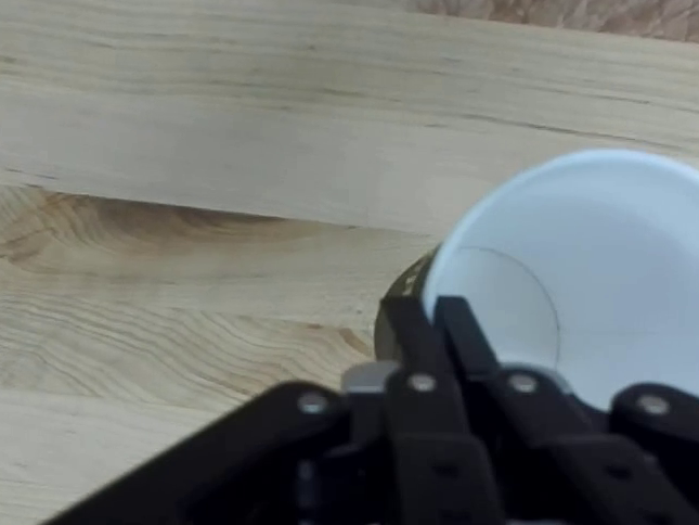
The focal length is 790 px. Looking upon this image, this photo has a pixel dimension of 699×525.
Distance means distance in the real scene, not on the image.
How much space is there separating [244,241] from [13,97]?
108mm

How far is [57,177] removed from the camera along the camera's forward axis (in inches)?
12.29

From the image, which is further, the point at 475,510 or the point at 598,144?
the point at 598,144

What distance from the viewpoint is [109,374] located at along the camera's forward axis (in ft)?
1.069

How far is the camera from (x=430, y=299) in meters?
0.165

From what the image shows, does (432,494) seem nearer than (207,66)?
Yes

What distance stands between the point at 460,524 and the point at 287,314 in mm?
240

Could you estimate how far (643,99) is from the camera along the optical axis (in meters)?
0.318

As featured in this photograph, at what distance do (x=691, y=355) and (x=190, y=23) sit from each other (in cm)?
21.3

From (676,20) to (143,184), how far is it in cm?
21.5

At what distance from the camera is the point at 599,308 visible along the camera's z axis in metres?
0.214

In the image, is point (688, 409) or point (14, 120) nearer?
point (688, 409)

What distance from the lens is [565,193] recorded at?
199mm

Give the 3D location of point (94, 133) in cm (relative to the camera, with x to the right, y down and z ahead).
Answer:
(-10.2, -5.1, 31.0)

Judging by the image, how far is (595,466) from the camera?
101 millimetres

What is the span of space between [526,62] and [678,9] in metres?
0.060

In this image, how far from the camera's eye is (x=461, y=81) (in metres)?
0.314

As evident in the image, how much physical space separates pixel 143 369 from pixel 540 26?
0.684ft

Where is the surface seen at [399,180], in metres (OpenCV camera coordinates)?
(0.019, -0.032, 0.319)

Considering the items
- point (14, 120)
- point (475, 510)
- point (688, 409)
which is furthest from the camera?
point (14, 120)

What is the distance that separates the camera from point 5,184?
0.312 m

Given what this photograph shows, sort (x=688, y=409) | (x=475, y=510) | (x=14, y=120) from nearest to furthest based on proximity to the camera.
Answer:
(x=475, y=510)
(x=688, y=409)
(x=14, y=120)

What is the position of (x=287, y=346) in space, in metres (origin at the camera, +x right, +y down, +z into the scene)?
(-0.026, 0.035, 0.327)
